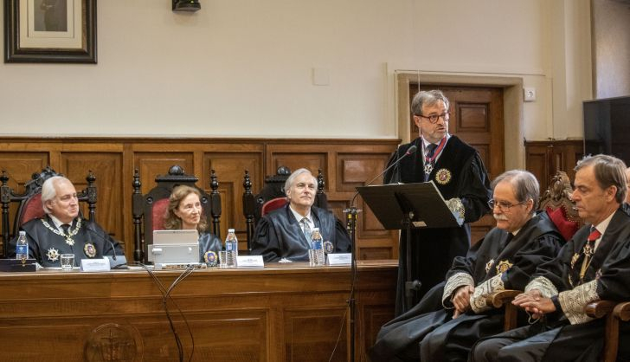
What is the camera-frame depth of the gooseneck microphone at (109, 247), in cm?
532.4
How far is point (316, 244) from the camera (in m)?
4.695
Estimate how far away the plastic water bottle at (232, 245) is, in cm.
462.1
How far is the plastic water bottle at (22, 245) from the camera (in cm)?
458.6
